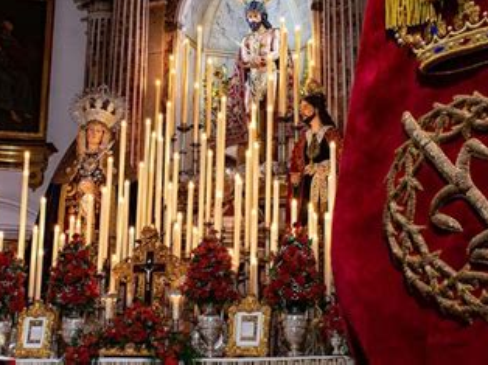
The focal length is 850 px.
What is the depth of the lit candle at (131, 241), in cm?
614.5
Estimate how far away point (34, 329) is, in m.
5.340
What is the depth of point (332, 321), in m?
4.566
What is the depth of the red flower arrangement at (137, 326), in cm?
466.4
